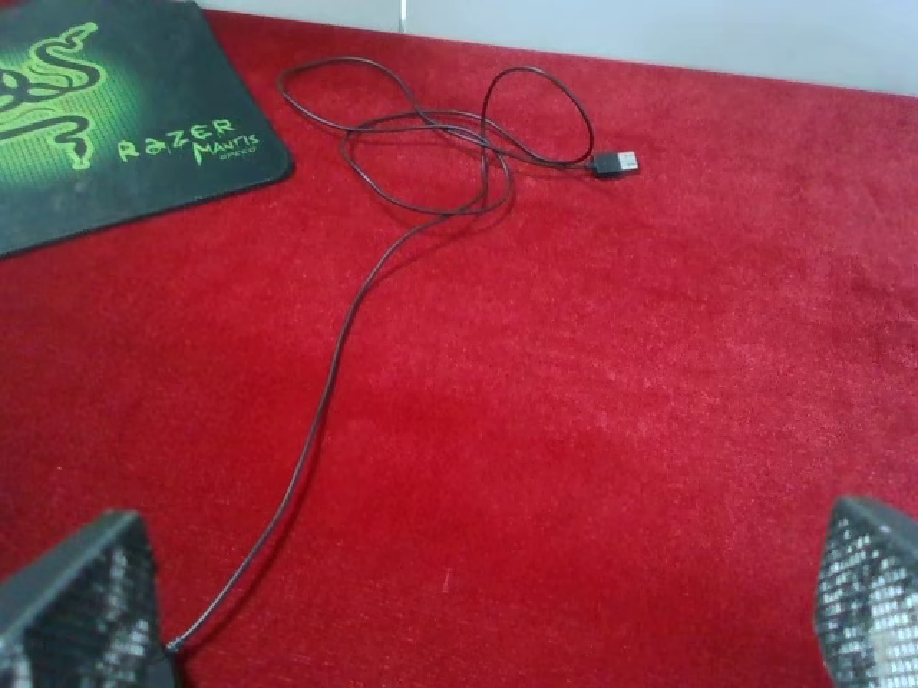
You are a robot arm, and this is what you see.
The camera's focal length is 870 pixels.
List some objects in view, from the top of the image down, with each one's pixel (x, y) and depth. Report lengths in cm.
1. black green mouse pad: [112, 111]; 56.2 cm
2. black usb cable: [497, 145]; 57.6 cm

